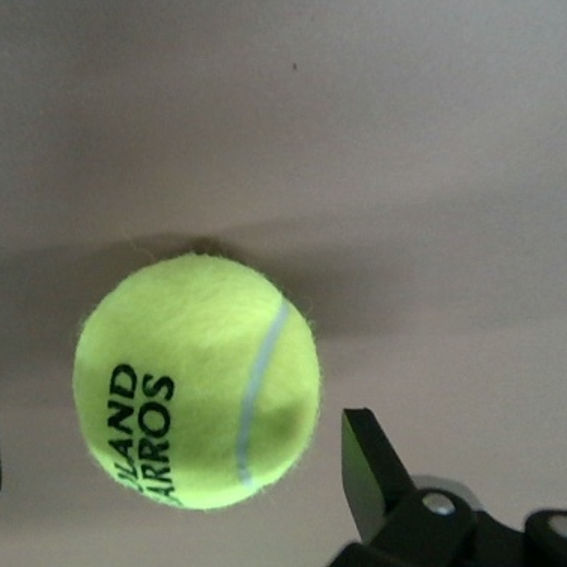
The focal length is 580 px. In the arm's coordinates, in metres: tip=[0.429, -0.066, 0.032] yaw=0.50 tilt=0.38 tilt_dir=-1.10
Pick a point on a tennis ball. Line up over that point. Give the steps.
Tennis ball: at (197, 366)
Going straight down, the gripper lands at: (171, 421)
Offset right in the picture ≈ 0.009 m
Offset up in the picture ≈ 0.033 m
Picture right, in the arm's axes = (cos(yaw), sin(yaw)) = (cos(0.50), sin(0.50)) = (0.878, 0.479)
Picture up, in the arm's axes = (-sin(yaw), cos(yaw)) = (-0.479, 0.878)
Move = offset right × picture right + offset up × picture up = 0.009 × (0.878, 0.479) + 0.033 × (-0.479, 0.878) = (-0.008, 0.033) m
Target = tip + move = (0.429, -0.066) + (-0.008, 0.033) = (0.421, -0.033) m
Distance to move = √((-0.008)² + 0.033²) = 0.034 m
Lined up before the move (within 0.02 m)? 0.034 ≥ 0.02, so no
